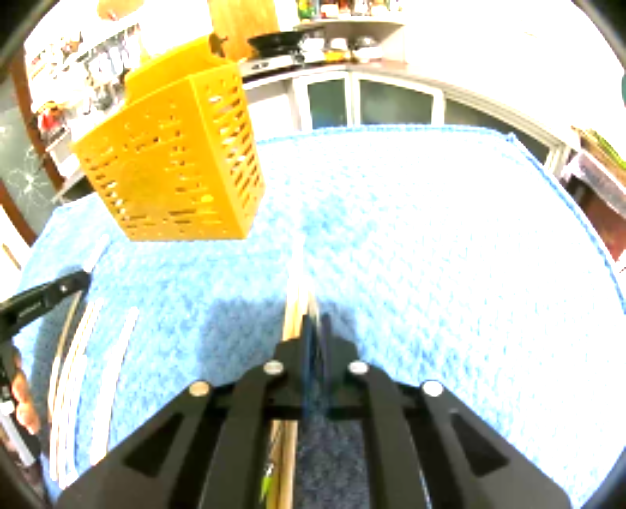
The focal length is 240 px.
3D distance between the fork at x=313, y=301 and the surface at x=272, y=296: 2.7cm
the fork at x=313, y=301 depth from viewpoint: 14.5cm
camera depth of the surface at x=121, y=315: 15.1cm
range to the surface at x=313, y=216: 19.6cm
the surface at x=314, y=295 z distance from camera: 15.0cm
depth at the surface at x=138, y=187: 15.2cm
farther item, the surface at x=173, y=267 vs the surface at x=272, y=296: The surface at x=173, y=267
